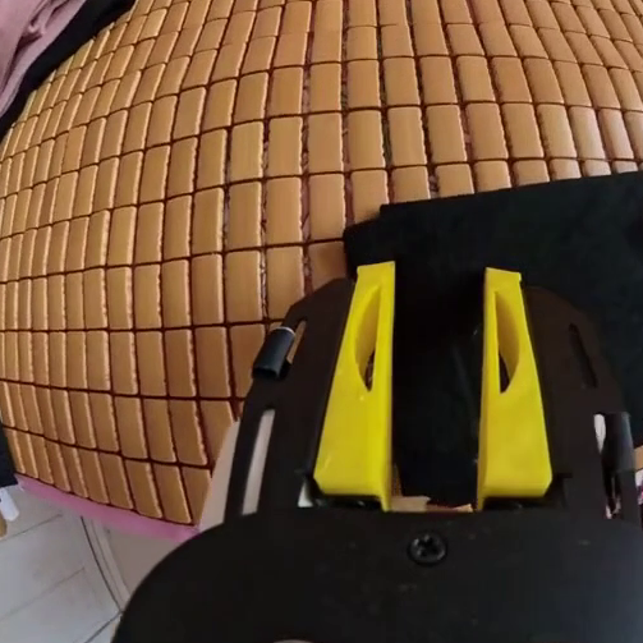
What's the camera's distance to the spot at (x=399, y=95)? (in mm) 200 millimeters
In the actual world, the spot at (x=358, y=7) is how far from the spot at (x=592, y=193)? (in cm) 23.3 centimeters
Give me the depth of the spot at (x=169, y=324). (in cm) 23.1 centimeters
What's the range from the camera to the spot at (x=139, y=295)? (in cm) 23.8 centimeters
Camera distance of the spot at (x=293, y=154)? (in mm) 213 millimeters
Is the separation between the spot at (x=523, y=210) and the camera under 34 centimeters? Yep
